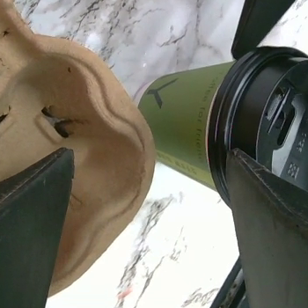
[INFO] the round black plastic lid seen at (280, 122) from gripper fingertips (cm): 6.2
